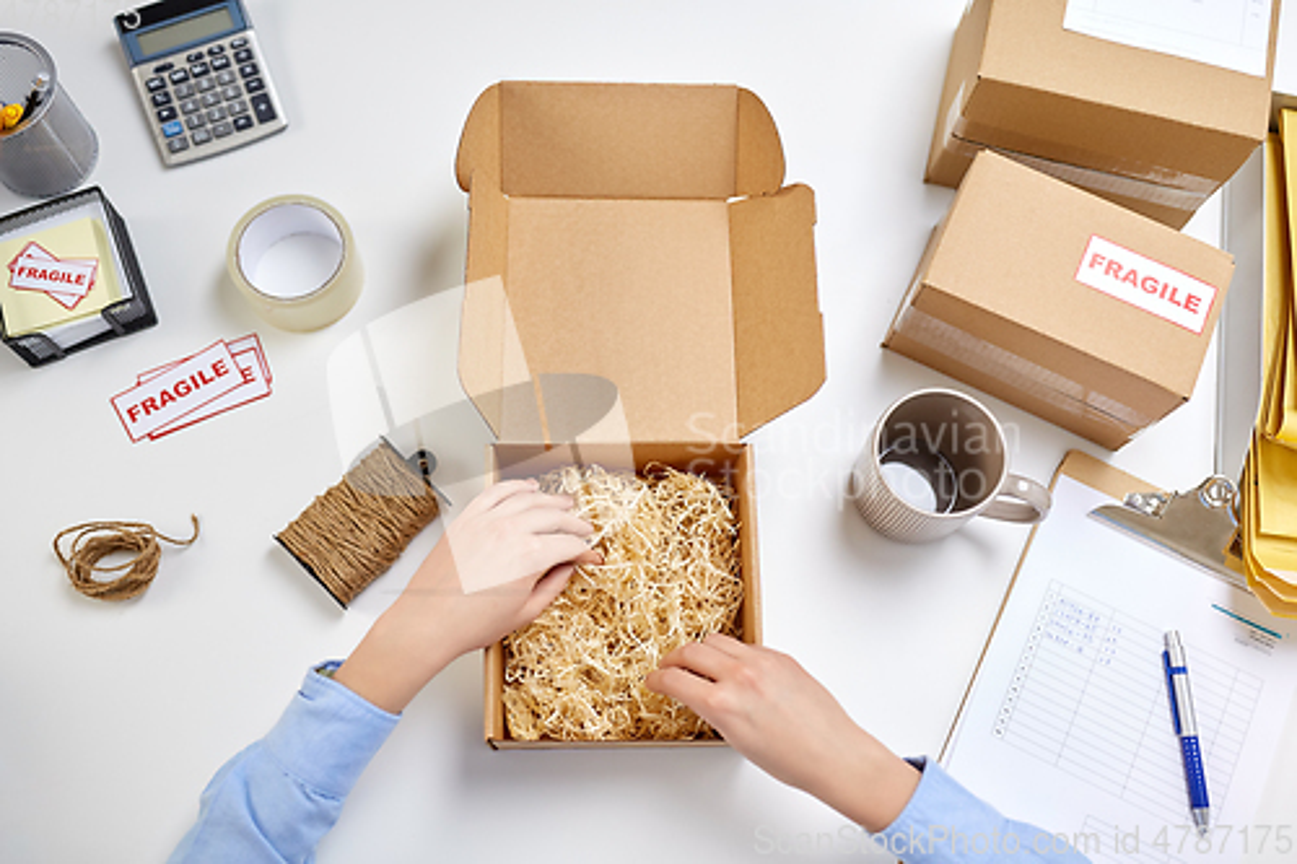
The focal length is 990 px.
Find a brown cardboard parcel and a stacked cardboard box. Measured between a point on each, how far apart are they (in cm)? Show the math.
Brown cardboard parcel: at (634, 291), depth ~ 66.4 cm
Stacked cardboard box: at (1062, 302), depth ~ 61.0 cm
Offset in the image plane ~ 26.5 cm
Depth offset = 66.4 - 61.0 = 5.4 cm
Distance = sqrt(offset in the image plane**2 + depth offset**2) = sqrt(26.5**2 + 5.4**2) = 27.0 cm
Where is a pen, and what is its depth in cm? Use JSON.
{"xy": [1186, 730], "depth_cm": 63.3}
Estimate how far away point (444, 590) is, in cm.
59.2
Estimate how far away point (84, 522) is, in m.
0.671
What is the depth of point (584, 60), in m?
0.769
